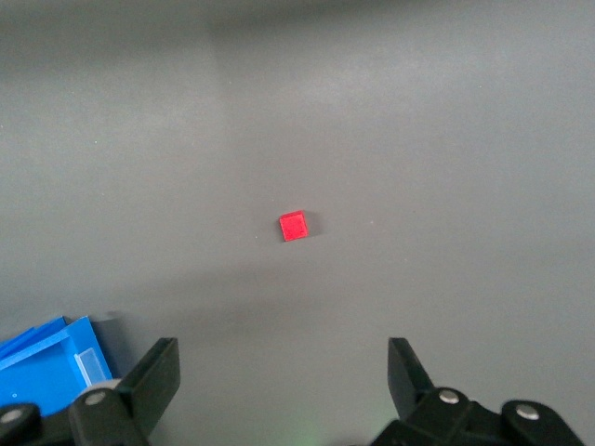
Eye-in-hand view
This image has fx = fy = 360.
In the real world, how wide is the red cube?
A. 8cm
B. 4cm
Answer:
B
What depth does the camera see the red cube at?
A. 123cm
B. 58cm
Answer:
B
